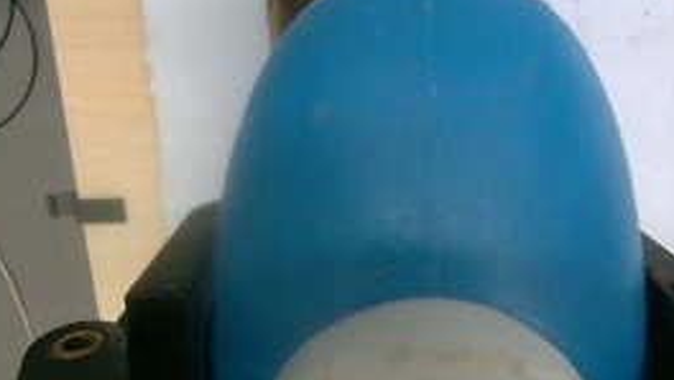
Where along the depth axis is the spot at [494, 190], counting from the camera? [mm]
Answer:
72 millimeters
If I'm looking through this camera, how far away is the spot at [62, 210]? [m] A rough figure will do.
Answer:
0.50 meters
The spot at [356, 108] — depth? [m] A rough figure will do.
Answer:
0.08 meters
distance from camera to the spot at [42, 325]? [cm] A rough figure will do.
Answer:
128 centimeters
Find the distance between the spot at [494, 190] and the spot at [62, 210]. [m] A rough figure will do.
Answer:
0.50 meters
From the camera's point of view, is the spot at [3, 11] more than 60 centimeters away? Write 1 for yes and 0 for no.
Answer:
1
